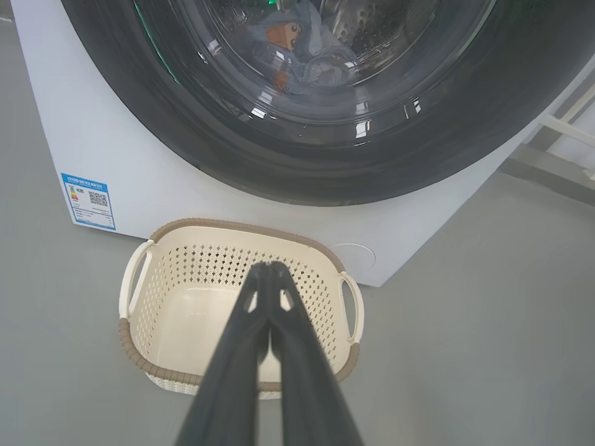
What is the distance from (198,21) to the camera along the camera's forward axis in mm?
285

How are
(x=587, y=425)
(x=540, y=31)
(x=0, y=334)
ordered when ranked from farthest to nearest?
(x=587, y=425) > (x=0, y=334) > (x=540, y=31)

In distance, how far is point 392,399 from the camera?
0.483 meters

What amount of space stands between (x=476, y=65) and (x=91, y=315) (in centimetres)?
55.6

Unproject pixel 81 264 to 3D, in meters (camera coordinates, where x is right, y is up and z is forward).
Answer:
(-0.337, -0.066, 0.448)

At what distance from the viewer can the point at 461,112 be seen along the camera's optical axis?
1.007 ft

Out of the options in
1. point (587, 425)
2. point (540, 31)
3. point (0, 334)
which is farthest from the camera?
point (587, 425)

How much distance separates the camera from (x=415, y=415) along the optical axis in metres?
0.478

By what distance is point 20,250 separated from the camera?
42.4 centimetres

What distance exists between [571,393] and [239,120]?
2.644 feet

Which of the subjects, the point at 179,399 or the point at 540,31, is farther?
the point at 179,399

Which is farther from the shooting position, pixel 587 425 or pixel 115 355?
pixel 587 425

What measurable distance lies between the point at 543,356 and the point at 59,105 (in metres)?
0.956

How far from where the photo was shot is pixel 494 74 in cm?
28.3

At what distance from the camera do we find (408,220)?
1.528 feet

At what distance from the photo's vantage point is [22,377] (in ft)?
1.098

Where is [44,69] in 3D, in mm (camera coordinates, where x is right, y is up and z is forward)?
(-274, 167, 297)

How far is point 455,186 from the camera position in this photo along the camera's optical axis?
0.420 m

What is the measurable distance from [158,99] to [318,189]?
0.195 m

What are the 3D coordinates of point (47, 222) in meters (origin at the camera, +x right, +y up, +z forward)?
(-0.417, 0.000, 0.469)

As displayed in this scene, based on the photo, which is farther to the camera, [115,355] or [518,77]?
[115,355]

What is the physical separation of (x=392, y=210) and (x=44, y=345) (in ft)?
1.661

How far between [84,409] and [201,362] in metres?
0.147
